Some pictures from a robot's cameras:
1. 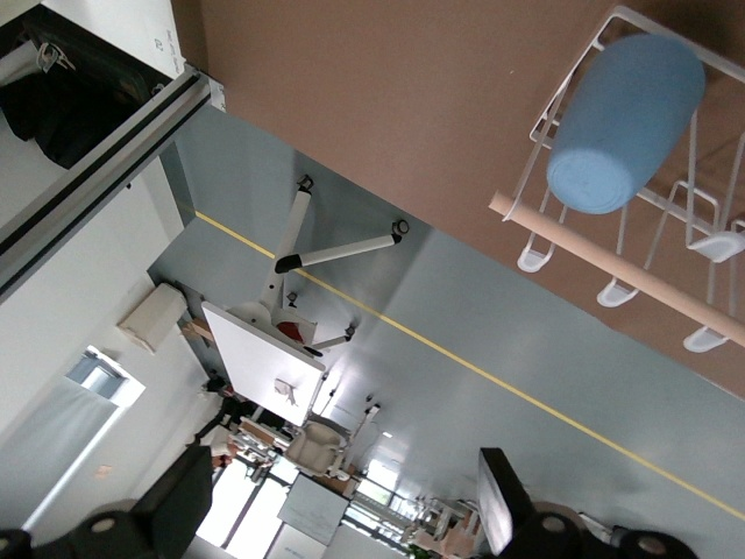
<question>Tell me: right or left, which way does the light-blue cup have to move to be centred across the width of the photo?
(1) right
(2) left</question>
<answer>2</answer>
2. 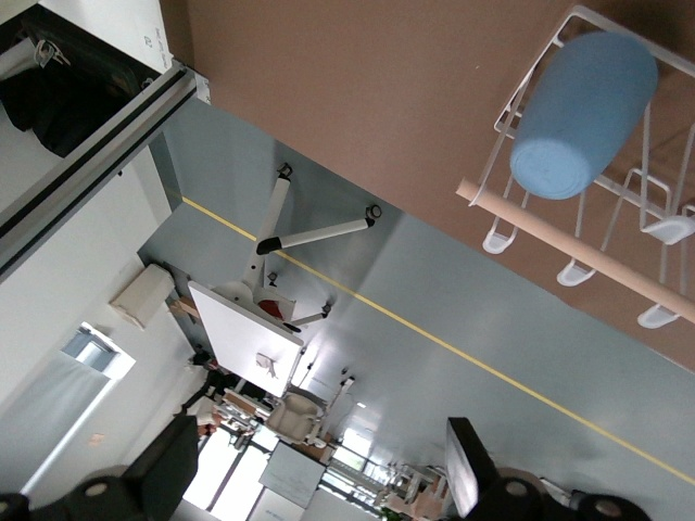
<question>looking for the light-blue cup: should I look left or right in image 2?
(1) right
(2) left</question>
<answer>1</answer>
